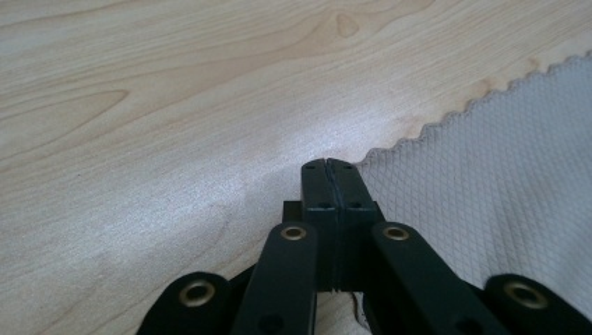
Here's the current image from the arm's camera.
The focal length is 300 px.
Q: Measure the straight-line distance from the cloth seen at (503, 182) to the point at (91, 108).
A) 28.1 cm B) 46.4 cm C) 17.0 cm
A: C
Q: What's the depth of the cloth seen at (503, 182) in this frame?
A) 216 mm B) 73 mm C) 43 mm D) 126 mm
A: D
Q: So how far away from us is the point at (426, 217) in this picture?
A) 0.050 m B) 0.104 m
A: B
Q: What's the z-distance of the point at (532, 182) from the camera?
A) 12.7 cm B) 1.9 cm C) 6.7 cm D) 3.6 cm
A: A
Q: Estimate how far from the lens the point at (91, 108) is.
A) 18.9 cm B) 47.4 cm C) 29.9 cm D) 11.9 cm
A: D
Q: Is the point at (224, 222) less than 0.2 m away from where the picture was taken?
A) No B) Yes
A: B
